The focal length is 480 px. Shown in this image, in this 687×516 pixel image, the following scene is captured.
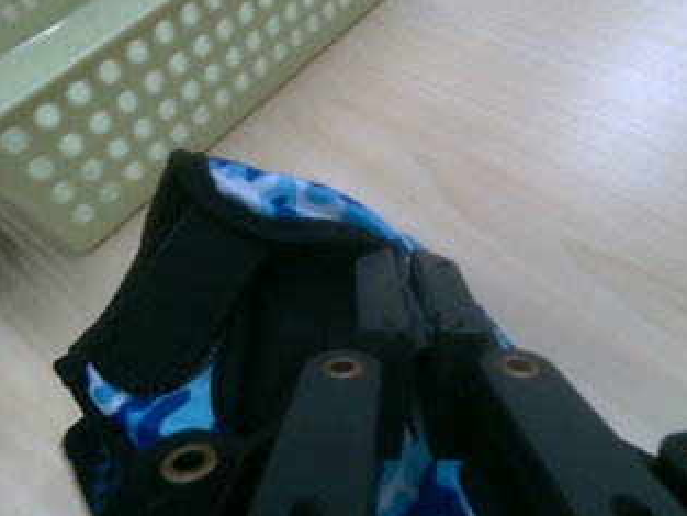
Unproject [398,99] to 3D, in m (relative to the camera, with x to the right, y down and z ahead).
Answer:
(0.031, -0.089, 0.267)

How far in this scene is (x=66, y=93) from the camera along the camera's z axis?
0.599ft

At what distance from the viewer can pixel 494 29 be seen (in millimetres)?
291

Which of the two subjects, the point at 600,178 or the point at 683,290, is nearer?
the point at 683,290

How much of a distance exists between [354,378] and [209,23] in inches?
8.06

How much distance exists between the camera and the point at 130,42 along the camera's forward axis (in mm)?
192

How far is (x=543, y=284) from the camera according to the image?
0.200 meters

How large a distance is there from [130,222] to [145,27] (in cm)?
9.4

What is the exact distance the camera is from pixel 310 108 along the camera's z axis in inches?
10.69

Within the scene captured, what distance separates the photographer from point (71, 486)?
18.0cm

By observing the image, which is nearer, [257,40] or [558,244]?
[558,244]

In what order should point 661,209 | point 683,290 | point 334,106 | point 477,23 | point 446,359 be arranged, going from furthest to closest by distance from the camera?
point 477,23 > point 334,106 > point 661,209 > point 683,290 > point 446,359

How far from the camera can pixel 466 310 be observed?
0.265 ft

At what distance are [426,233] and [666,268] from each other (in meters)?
0.102

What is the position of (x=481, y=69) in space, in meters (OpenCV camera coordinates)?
(0.080, -0.110, 0.274)

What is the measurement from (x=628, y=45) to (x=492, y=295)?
188 millimetres

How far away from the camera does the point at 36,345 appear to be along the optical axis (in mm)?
213

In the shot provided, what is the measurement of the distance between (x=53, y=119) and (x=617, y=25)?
30.6cm

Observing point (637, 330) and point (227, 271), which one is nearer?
point (227, 271)

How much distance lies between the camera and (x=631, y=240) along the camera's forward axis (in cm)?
20.5

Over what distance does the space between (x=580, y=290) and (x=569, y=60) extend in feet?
0.495

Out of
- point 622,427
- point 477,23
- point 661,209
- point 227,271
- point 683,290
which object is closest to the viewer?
point 227,271

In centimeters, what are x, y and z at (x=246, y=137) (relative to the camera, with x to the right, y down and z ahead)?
(-5.3, -6.7, 26.5)
